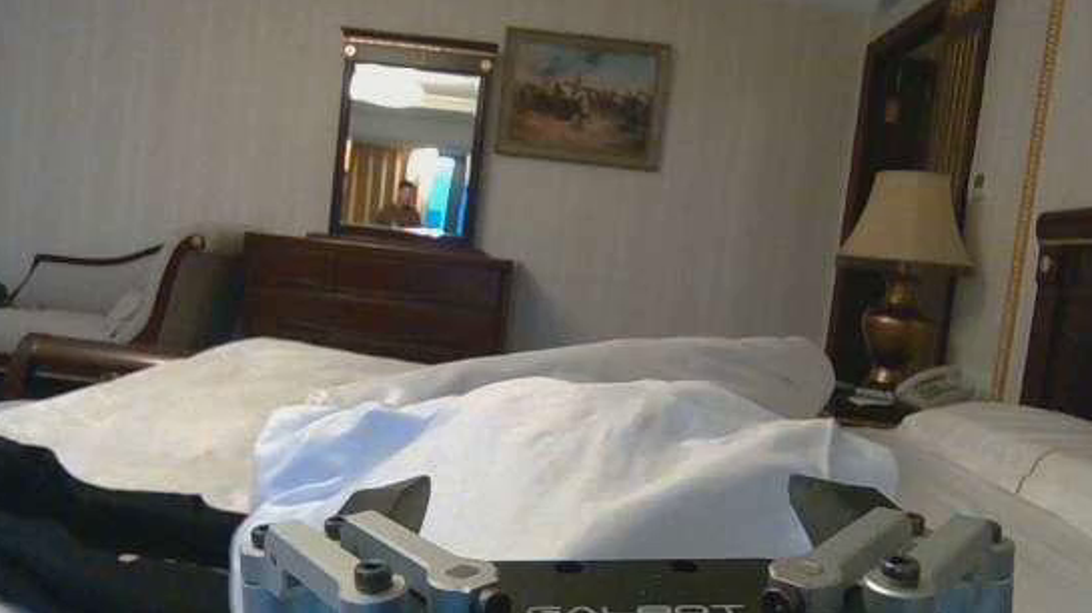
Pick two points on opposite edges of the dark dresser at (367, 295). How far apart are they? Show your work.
True size: about 112.0 cm
Opposite edges: (245, 282), (508, 312)
Size in pixels = sqrt((508 - 245)^2 + (312 - 282)^2) = 265 px
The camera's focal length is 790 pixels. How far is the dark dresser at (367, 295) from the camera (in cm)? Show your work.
Distance from the camera = focal length * true size / size in pixels = 790 * 112.0 / 265 = 333.9 cm
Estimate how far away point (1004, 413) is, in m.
1.778
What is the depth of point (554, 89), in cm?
378.3
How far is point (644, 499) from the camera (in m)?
0.341
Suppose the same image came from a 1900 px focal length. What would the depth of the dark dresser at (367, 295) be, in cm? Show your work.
Distance from the camera = focal length * true size / size in pixels = 1900 * 112.0 / 265 = 803.0 cm
